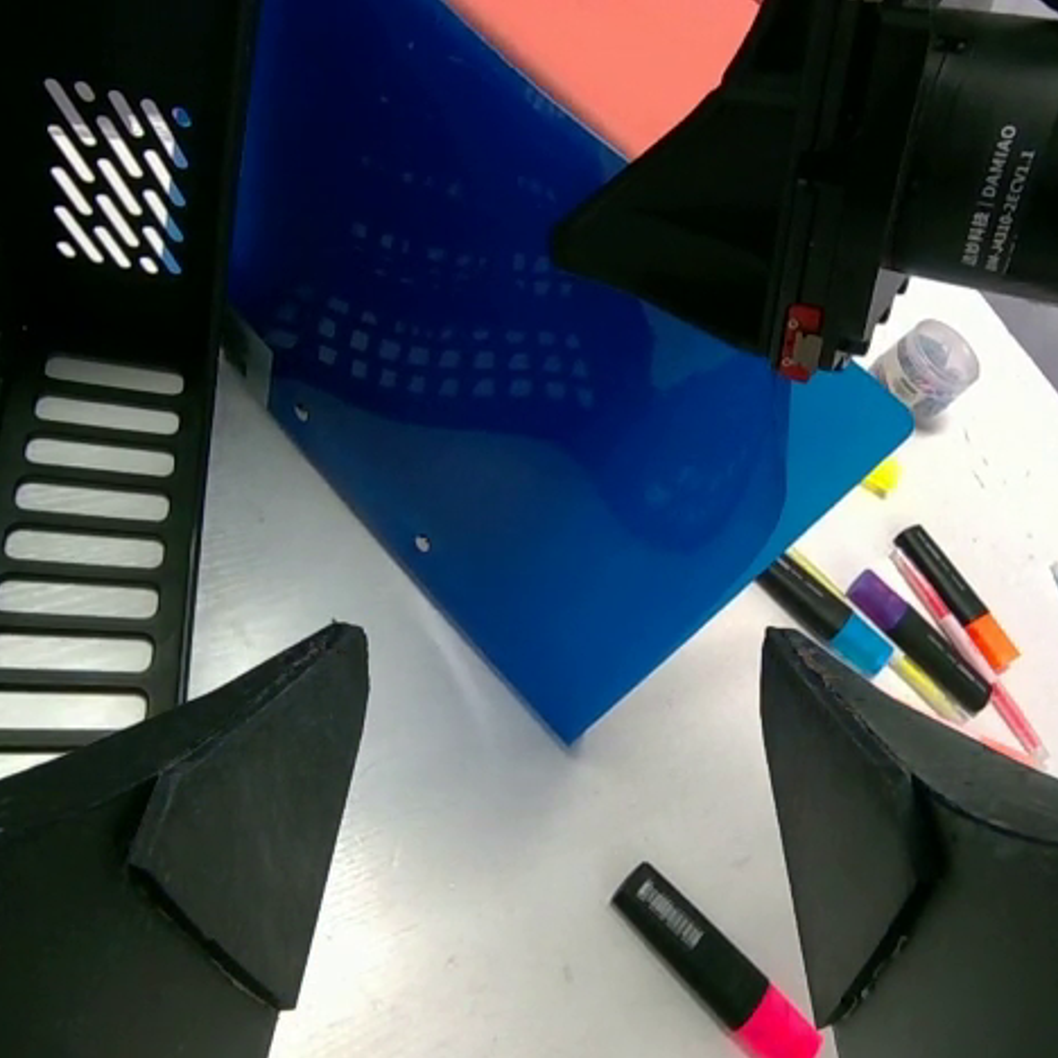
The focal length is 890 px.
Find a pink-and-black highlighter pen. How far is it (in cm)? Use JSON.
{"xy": [772, 1029], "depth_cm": 36.6}
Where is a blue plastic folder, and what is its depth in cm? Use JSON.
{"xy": [579, 469], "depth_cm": 32.7}
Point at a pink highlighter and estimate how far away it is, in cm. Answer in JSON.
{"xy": [912, 573], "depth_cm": 57.7}
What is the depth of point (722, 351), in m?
0.267
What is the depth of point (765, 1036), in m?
0.365
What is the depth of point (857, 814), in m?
0.093
